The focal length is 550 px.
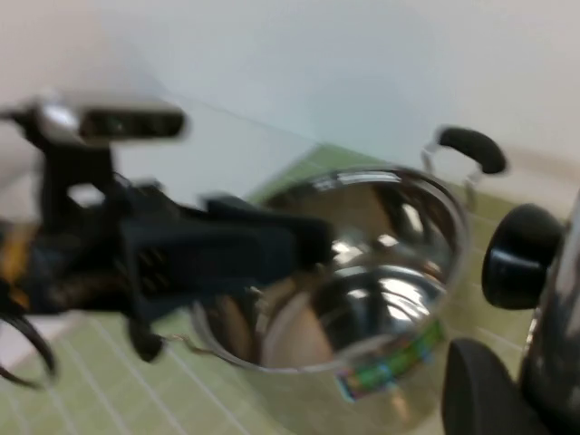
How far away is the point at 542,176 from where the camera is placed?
1.833 feet

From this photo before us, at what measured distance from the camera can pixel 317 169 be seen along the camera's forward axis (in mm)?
793

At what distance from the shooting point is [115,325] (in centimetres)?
67.8

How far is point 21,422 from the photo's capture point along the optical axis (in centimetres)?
60.7

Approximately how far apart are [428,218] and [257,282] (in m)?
0.286

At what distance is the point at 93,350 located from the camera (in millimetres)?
658

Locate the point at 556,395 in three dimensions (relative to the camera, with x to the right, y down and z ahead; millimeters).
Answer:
(50, 31, 103)

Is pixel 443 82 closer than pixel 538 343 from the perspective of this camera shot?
No

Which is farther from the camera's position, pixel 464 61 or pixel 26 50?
pixel 26 50

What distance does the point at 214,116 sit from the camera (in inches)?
41.84

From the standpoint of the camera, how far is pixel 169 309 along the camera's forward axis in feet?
0.814

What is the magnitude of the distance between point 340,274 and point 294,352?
9.1 centimetres

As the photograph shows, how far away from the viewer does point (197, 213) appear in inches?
11.30

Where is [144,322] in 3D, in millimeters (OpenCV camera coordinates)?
(-65, 42, 248)

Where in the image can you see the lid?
(557, 344)

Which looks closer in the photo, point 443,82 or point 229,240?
point 229,240

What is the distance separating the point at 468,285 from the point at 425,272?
0.189 ft

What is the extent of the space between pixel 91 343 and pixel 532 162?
537 mm
